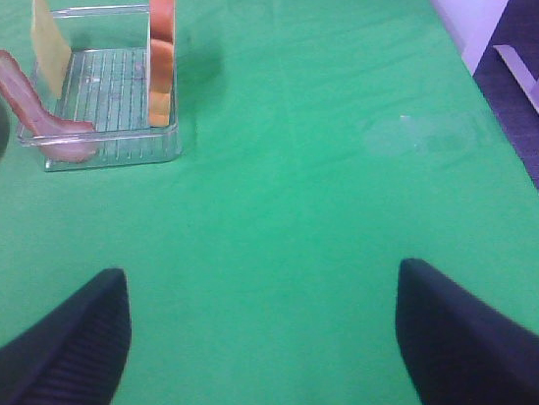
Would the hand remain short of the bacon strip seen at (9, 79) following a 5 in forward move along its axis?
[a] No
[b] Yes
[b]
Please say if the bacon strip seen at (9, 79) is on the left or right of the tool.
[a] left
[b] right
[a]
